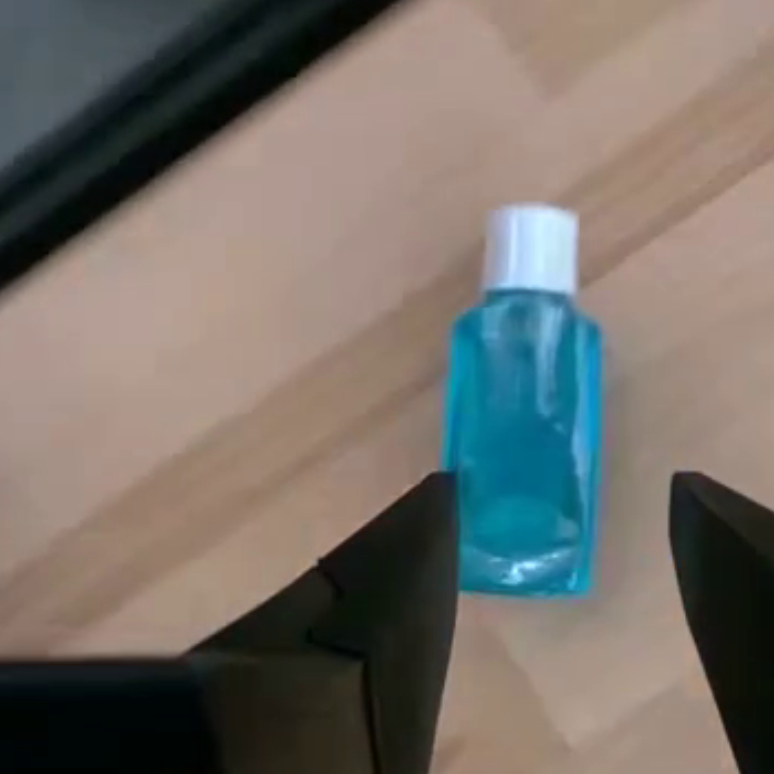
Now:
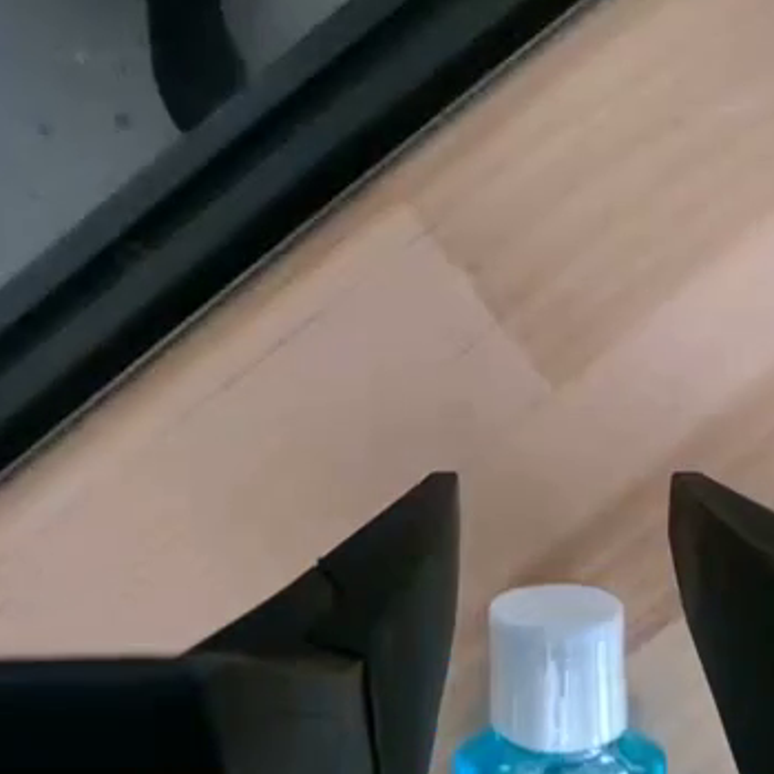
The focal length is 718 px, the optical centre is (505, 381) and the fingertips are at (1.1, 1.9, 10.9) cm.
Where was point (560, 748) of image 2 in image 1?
[524, 286]
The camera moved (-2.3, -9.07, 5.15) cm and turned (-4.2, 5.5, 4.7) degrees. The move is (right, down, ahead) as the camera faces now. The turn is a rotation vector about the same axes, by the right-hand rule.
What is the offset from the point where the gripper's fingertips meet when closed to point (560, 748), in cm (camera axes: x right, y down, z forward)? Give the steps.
Match in image 1: (524, 286)
Lens distortion: small
With the camera's turn undone = (524, 286) rotated by (4.2, -5.5, -4.7) degrees = (445, 233)
Parallax in y = 233 - 748 = -515 px
Pixels from centre = 233 - 381 = -148 px
Depth = (focal length * move down - pixels from centre * move ahead) / parallax = (718 * (-9.07) - (-148) * 5.15) / (-515) = (-6512.26 - (-762.2)) / (-515) = -5750.06 / (-515) = 11.2 cm
Right of the camera = (x - centre x) * depth / focal length = (560 - 505) * 11.2 / 718 = 0.9 cm
Down from the camera = (y - centre y) * depth / focal length = (748 - 381) * 11.2 / 718 = 5.7 cm
From the fingertips = (right, down, depth) - fingertips = (0.9, 5.7, 11.2) - (1.1, 1.9, 10.9) = (-0.2, 3.8, 0.3) cm
Would the fingertips close on that exact spot? no
